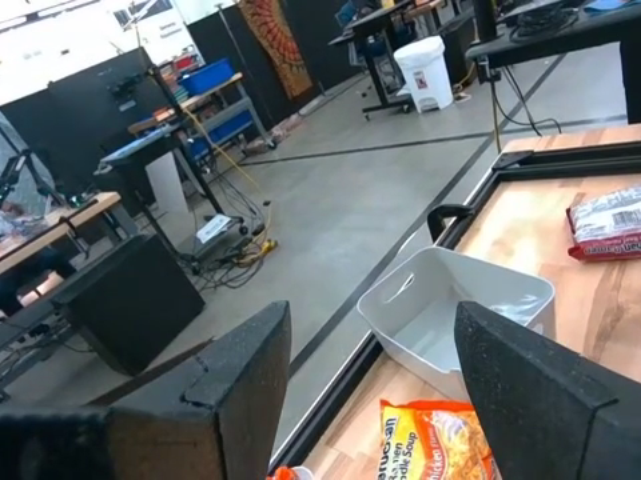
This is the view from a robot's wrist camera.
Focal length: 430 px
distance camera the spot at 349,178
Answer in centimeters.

The spot at 349,178 appears at a camera distance of 389.1 cm.

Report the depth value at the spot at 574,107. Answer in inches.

From where the picture was taken, the spot at 574,107 is about 121.3 in away.

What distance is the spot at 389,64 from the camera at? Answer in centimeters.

The z-distance from the camera to the spot at 389,64 is 539.6 cm.

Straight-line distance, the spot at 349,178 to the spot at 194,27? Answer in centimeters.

The distance of the spot at 349,178 from the spot at 194,27 is about 301.7 cm.

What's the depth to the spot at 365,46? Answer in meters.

The spot at 365,46 is at a depth of 5.047 m.

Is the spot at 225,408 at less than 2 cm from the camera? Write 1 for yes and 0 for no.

0

